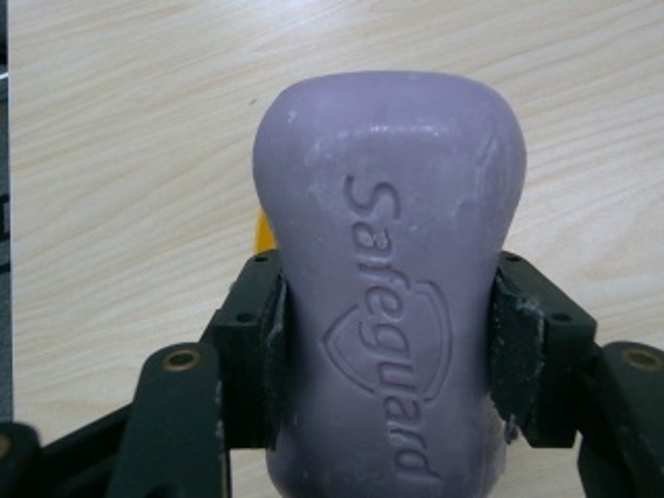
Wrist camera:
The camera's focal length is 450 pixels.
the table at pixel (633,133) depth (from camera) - 22cm.
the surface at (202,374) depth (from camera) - 7cm.
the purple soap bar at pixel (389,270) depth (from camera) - 7cm.
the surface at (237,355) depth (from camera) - 7cm.
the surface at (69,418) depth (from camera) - 22cm.
